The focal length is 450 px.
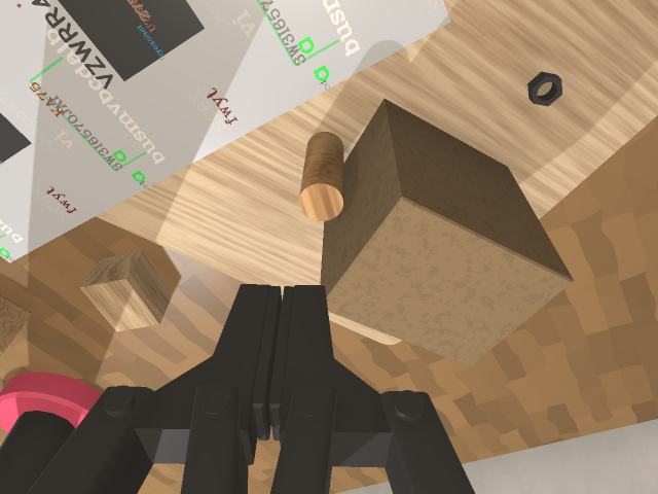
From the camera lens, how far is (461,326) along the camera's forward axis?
18.4cm

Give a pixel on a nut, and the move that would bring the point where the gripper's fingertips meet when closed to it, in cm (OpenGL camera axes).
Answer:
(550, 95), offset (11.3, 8.3, -11.2)

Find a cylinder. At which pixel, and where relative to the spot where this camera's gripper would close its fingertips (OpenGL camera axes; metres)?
[323, 177], offset (0.007, 0.042, -0.094)

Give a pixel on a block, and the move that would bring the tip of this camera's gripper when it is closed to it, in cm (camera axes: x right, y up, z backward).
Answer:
(128,291), offset (-11.0, -1.4, -17.0)

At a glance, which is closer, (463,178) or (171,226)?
(463,178)

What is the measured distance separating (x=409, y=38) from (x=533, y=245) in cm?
10.5

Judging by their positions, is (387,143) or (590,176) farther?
(590,176)

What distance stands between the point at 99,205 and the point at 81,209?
0.039 ft

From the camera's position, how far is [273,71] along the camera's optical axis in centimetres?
21.0

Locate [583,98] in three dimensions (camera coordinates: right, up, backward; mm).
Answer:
(121, 71, -213)

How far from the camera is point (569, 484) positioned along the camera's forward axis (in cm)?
40.0

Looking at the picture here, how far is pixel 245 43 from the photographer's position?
20.2cm

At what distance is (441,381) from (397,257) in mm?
232

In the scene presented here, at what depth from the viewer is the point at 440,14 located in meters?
0.193

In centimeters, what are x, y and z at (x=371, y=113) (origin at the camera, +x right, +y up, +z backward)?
(2.1, 6.6, -22.1)

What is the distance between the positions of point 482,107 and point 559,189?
2.71 inches

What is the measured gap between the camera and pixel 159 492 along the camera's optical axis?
1.655 ft

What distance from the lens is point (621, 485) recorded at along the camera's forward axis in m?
0.379

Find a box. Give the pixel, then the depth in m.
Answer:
(435, 241), 0.157 m

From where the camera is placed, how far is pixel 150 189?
9.94 inches

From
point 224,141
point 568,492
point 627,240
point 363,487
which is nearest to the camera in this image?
point 224,141
